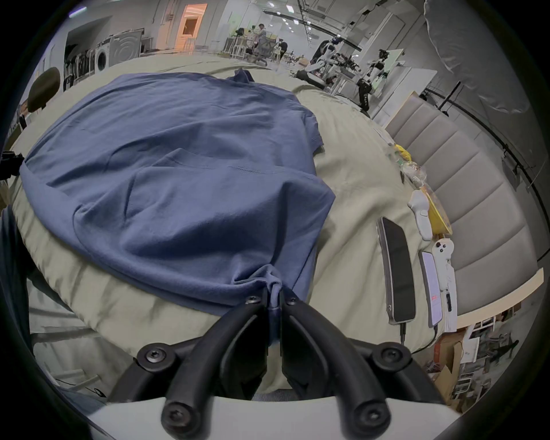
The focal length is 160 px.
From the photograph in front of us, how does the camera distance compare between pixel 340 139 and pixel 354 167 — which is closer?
pixel 354 167

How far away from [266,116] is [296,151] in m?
0.104

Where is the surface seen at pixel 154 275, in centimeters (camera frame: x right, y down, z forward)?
(-8.6, 4.0, 9.1)

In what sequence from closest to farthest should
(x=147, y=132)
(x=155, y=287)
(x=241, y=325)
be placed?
(x=241, y=325), (x=155, y=287), (x=147, y=132)

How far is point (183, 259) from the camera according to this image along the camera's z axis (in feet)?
0.354

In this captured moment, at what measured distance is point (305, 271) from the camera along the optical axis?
5.15 inches

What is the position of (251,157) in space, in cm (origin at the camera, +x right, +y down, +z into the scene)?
(-2.8, -7.5, 18.4)

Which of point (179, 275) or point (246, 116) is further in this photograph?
point (246, 116)

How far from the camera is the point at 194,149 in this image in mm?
162

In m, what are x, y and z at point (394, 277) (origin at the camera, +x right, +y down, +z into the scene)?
(0.162, 0.078, 0.175)

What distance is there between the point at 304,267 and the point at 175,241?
0.104m

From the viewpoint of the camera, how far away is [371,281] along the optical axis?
16.6cm

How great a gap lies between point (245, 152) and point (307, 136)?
0.122 metres

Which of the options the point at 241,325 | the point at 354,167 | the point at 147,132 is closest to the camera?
the point at 241,325

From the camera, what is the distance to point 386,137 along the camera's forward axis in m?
0.611

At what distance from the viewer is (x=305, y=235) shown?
0.142m

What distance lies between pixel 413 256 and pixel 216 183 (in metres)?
0.339

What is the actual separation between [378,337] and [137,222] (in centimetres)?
27.0

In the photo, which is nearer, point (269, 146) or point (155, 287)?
point (155, 287)

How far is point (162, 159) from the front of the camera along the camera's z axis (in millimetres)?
138

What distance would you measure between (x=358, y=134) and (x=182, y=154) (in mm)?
508

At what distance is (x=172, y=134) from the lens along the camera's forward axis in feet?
0.500

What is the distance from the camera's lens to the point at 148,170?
0.402 feet
